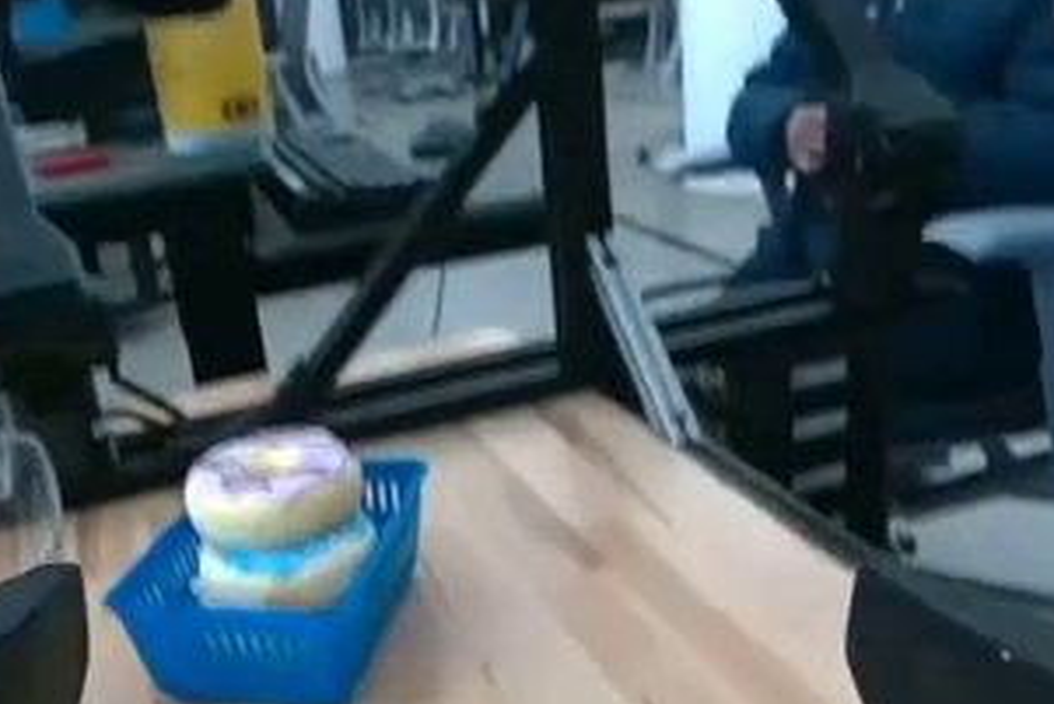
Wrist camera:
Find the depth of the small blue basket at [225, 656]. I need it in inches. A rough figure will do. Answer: approximately 19 inches
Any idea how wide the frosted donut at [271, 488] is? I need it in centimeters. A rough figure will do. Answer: approximately 8 centimeters
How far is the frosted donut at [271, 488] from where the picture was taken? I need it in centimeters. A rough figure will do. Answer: approximately 50 centimeters
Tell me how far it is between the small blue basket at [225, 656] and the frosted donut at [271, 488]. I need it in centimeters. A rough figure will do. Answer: approximately 7 centimeters
